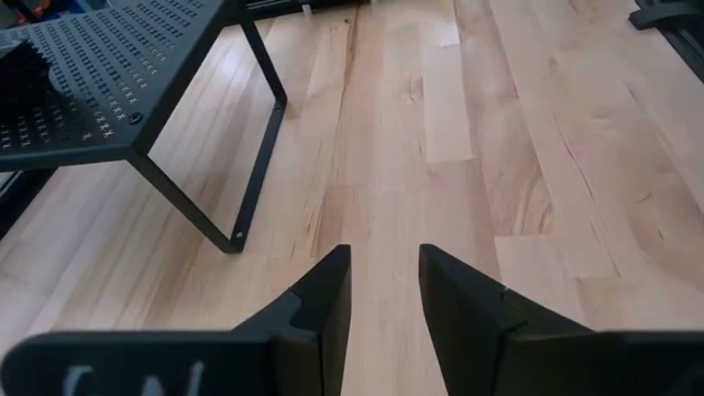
(1) Let me know the depth of the surface at <396, 154>. (Unit: mm) Format: JSON
Solution: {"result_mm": 344}
(2) Tell me how far into the scene the surface at <605, 304> sits, measured from the camera. (Unit: mm) Format: JSON
Solution: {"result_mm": 227}
(3) What's the distance from my viewpoint to the surface at <186, 128>? (Unit: mm) Format: JSON
Solution: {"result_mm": 449}
(4) What's the distance from my viewpoint to the surface at <35, 200>? (Unit: mm) Format: JSON
Solution: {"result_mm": 427}
(5) which is deeper the surface at <539, 209> or the surface at <195, 239>
Format: JSON
Solution: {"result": "surface at <195, 239>"}
